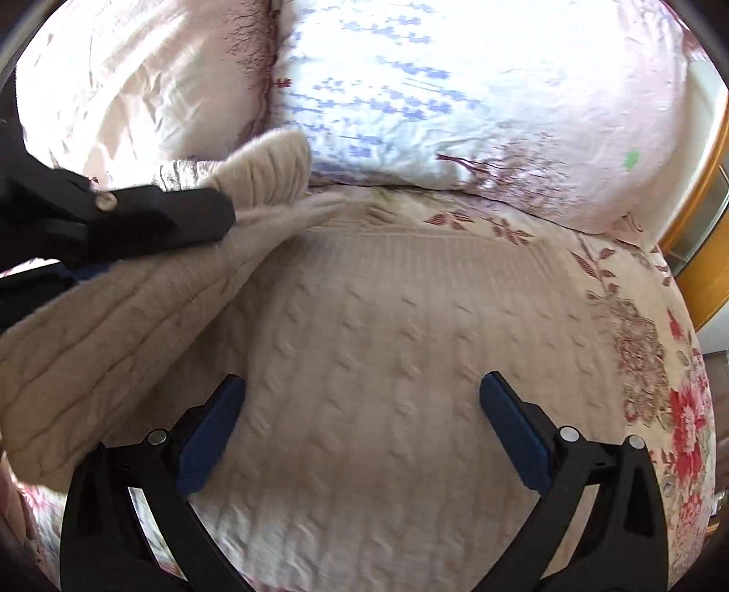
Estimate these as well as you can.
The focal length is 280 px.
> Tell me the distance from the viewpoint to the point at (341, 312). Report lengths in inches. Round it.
I'd estimate 6 in.
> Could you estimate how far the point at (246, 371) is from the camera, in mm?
It's about 114 mm away.
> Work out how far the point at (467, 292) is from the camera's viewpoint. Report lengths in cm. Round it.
Estimated at 16 cm.
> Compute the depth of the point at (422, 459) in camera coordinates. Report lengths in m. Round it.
About 0.10 m from the camera.
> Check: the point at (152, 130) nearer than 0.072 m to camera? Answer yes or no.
no
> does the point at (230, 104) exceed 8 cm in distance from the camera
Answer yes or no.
yes
